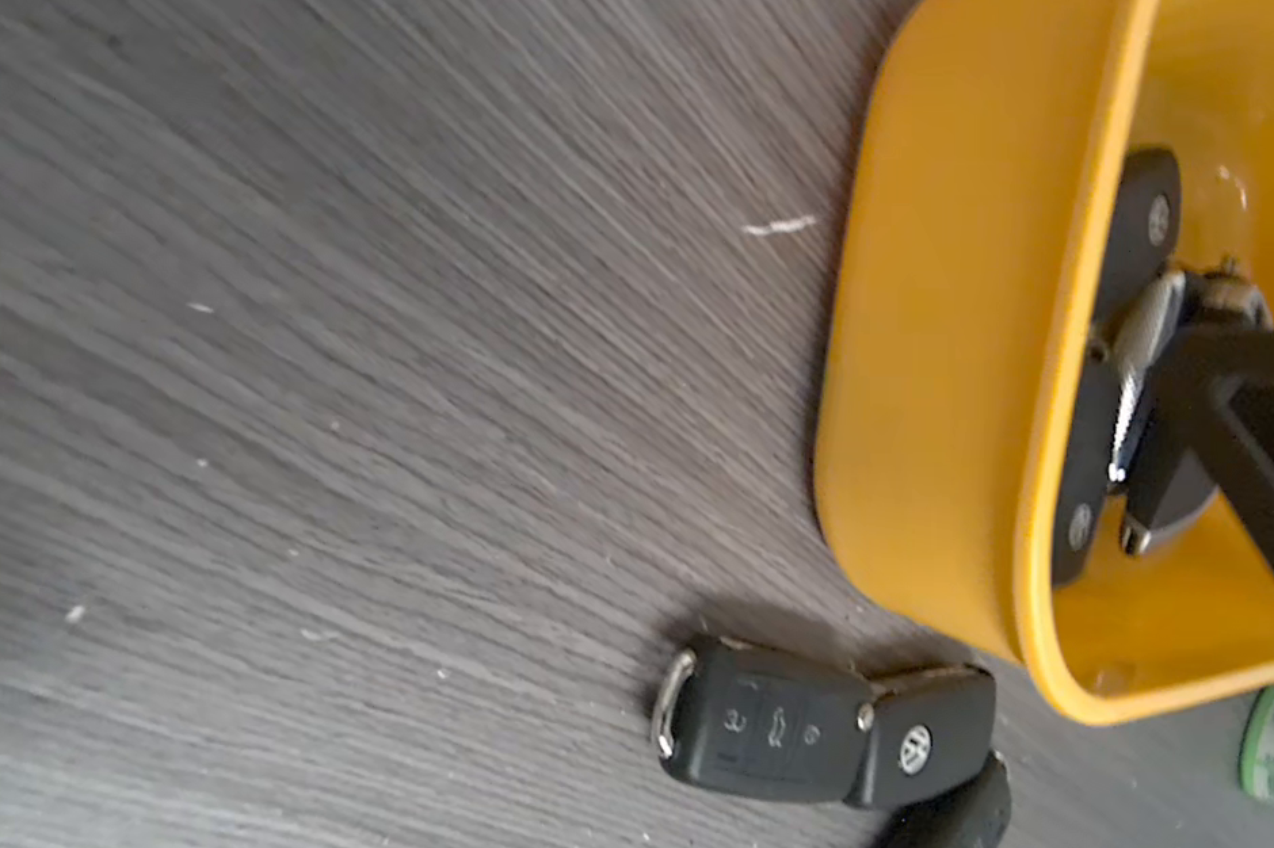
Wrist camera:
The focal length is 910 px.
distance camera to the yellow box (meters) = 0.177
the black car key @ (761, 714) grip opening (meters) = 0.032
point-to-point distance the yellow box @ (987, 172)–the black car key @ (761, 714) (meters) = 0.115
